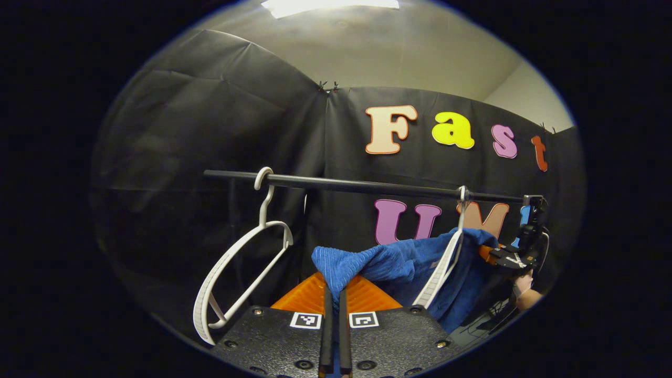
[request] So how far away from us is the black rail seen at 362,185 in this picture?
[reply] roughly 8.7in
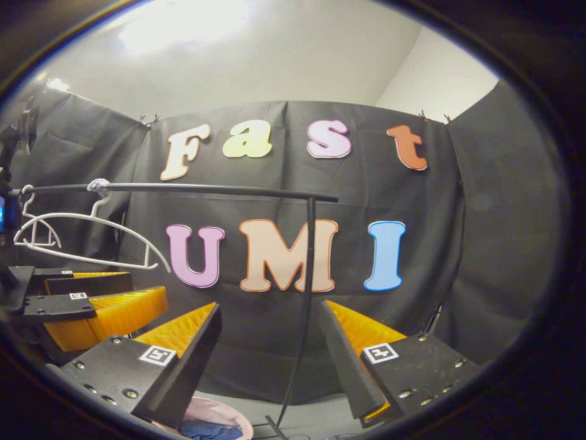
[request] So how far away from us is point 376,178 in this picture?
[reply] roughly 29.2in
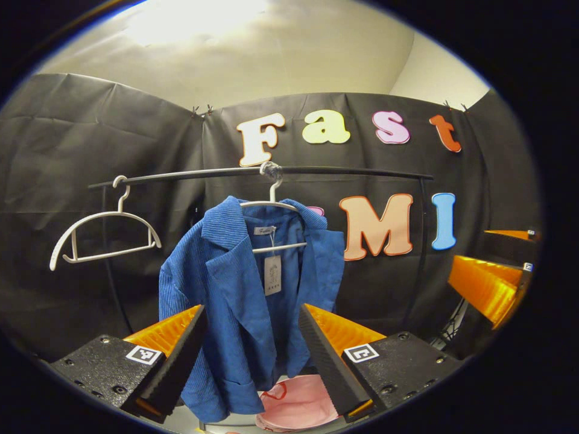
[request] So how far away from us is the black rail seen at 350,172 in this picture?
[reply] roughly 15.5in
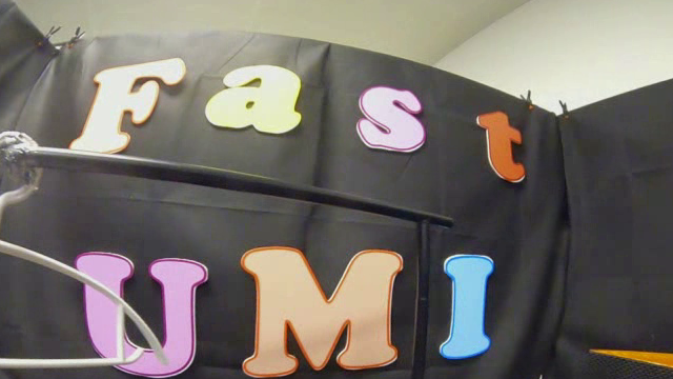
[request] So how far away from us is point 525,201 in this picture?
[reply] roughly 33.8in
